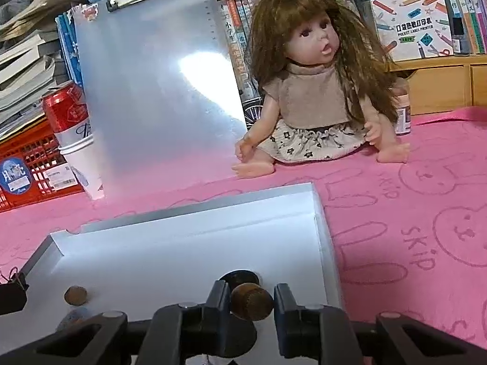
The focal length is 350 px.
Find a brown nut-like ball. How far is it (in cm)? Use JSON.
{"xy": [250, 299], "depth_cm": 13.4}
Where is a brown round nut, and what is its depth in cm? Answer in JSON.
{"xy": [76, 295], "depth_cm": 28.2}
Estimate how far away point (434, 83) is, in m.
0.440
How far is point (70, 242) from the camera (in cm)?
36.2
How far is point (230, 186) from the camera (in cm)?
43.3
